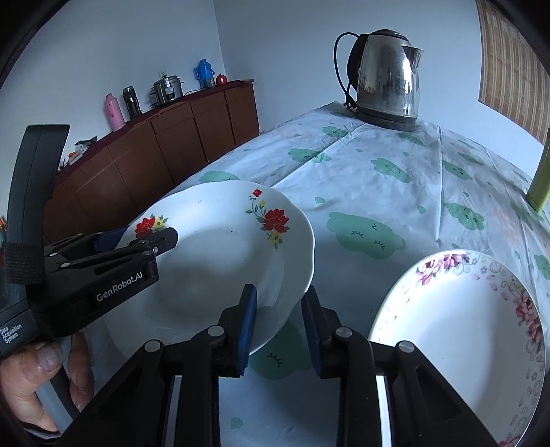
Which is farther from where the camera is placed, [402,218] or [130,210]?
[130,210]

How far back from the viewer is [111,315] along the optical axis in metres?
0.110

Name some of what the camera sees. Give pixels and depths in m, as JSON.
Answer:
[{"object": "steel kettle", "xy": [389, 82], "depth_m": 0.320}, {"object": "cloud-print tablecloth", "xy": [378, 192], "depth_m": 0.216}]

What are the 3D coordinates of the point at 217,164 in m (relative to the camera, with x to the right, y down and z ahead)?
(-0.087, -0.106, 0.290)

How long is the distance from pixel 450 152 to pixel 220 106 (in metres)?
1.965

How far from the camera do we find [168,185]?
1.640 meters

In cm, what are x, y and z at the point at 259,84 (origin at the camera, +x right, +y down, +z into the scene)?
(-19.3, -161.7, 181.0)

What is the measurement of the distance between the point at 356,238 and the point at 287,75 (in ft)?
6.800

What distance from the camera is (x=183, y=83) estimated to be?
1.604 m

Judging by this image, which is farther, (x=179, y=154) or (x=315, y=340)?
(x=179, y=154)

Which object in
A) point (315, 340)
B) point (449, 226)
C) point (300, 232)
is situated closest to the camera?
point (315, 340)

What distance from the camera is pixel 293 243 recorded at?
0.488ft

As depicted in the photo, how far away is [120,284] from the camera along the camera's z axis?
86mm

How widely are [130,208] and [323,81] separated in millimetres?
1946

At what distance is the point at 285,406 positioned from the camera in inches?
3.68

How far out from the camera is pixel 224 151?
1994mm

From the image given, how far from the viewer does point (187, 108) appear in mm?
1441

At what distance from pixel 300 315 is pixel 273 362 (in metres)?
0.037
